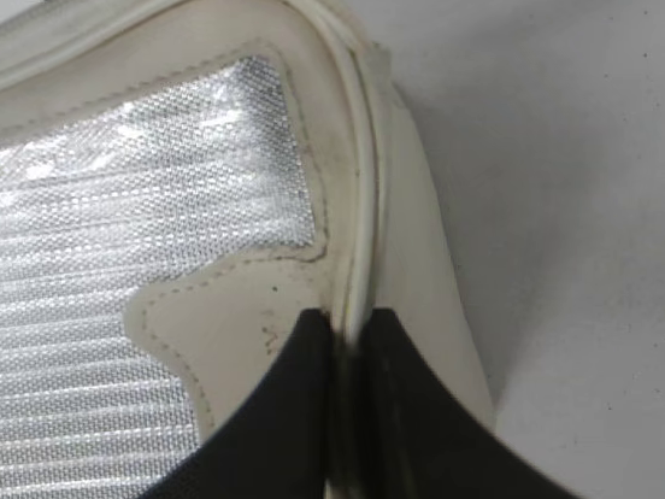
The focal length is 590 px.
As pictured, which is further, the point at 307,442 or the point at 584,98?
the point at 584,98

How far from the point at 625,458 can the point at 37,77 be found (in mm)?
263

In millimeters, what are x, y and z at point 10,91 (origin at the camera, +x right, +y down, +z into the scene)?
(-108, -53, 203)

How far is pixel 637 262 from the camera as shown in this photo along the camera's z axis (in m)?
0.229

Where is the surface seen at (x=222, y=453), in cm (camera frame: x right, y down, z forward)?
(-1.3, 2.5, 7.3)

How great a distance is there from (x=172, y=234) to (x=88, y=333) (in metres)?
0.048

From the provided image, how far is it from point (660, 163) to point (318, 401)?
19.4 cm

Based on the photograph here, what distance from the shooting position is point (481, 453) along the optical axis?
7.1cm

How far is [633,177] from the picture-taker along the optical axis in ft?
0.737

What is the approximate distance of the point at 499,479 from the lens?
6.5 centimetres

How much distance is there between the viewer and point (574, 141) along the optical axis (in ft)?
0.744

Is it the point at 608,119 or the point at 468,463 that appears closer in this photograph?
the point at 468,463

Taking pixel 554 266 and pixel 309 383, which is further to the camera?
pixel 554 266

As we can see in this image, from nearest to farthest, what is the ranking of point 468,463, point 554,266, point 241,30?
1. point 468,463
2. point 241,30
3. point 554,266

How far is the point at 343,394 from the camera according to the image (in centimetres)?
10.5

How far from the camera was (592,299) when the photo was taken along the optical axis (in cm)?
23.6

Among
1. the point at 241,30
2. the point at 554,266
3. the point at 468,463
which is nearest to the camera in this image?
the point at 468,463

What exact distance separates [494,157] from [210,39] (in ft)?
0.388

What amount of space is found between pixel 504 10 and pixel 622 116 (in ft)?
0.201

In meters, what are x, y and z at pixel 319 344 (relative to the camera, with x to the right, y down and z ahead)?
(-0.002, 0.016, 0.101)

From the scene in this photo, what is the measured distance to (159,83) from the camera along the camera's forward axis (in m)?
0.190

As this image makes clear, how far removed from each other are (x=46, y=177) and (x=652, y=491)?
260mm

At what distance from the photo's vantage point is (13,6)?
278 mm
